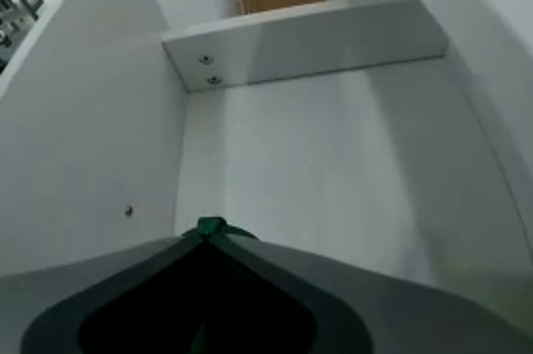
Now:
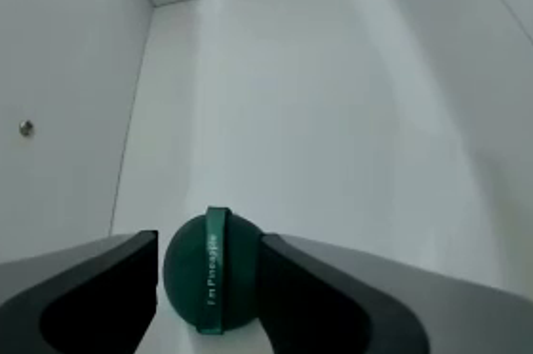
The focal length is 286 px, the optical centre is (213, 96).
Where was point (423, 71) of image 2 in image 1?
[393, 157]
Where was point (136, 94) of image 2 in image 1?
[180, 169]
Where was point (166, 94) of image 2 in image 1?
[204, 170]
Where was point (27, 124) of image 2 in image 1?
[130, 209]
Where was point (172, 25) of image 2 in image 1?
[204, 111]
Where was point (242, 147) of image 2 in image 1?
[261, 214]
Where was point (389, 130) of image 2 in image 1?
[364, 203]
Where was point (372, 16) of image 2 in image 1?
[358, 111]
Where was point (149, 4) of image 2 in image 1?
[184, 91]
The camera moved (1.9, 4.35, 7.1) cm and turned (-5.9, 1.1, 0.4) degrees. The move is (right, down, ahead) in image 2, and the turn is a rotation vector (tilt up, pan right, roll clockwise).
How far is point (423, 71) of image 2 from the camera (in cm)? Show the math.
In image 1: (393, 157)
Lens distortion: too large to triangulate
Estimated depth ≈ 15.3 cm
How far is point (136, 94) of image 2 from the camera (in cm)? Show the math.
In image 1: (180, 169)
Lens distortion: small
Corrected for the turn = (180, 169) rotated by (5.9, -1.1, -0.4) degrees = (176, 139)
Disparity in y = 139 − 94 = 45 px
Pixels from centre = 139 − 96 = 43 px
Depth = (focal length × move down − pixels from centre × move ahead) ÷ disparity = (286 × 4.35 − 43 × 7.1) ÷ 45 = (1244.1 − 305.3) ÷ 45 = 938.8 ÷ 45 = 20.9 cm
